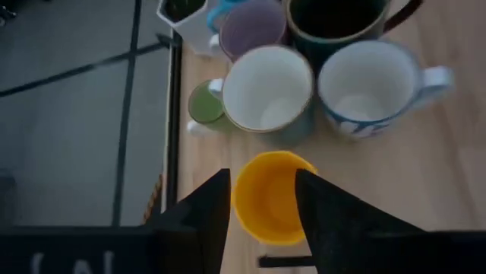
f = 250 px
Suppose the frame gets spun around a half turn. Would the green mug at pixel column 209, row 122 then be to the left or right of the handle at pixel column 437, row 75?
right
Pushing the handle leftward: does that bring it nearer the image centre?
yes
